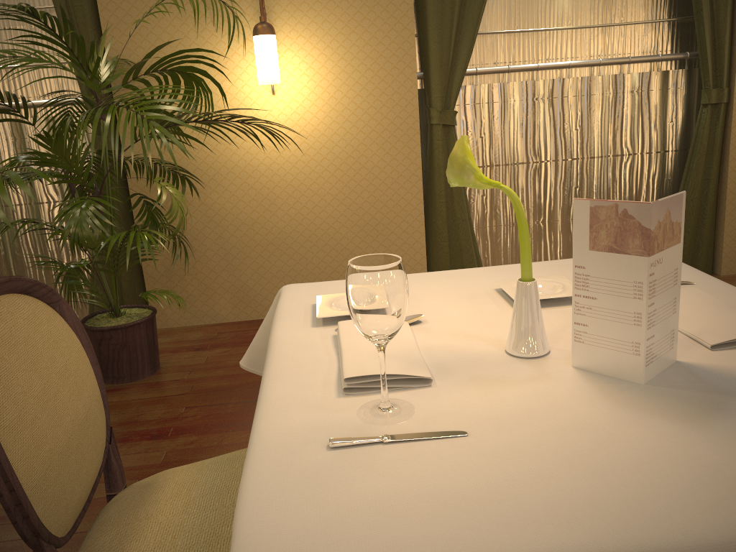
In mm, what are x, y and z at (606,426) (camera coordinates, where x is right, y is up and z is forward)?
(316, -199, 842)

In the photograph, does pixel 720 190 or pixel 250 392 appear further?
pixel 720 190

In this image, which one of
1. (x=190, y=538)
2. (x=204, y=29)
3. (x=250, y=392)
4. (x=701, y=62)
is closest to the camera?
(x=190, y=538)

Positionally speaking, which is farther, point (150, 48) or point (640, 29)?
point (640, 29)

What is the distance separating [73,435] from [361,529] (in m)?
0.69

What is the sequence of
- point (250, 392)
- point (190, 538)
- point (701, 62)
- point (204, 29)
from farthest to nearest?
point (701, 62), point (204, 29), point (250, 392), point (190, 538)

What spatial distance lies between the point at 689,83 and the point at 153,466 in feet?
11.9

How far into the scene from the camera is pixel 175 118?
2323 millimetres

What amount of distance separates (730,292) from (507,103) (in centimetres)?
266

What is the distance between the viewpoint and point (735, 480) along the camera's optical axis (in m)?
0.71

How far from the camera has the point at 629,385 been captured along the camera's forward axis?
3.12 feet

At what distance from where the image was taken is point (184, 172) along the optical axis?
3.31 meters

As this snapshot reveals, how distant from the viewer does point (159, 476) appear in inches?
52.6

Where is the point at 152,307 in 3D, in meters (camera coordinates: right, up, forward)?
(-1.07, -0.16, 3.17)

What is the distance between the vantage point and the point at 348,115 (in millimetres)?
3545

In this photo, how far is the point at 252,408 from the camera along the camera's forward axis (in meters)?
2.66

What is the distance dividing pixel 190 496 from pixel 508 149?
3.12 metres

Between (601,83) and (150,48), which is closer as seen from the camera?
(150,48)

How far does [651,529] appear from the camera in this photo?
642 millimetres

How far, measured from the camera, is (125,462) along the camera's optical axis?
7.60 ft

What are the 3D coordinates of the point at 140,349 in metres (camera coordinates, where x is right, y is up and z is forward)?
(-1.07, -0.35, 3.01)

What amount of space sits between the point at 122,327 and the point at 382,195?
1584 millimetres

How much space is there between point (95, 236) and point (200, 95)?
1.22 m
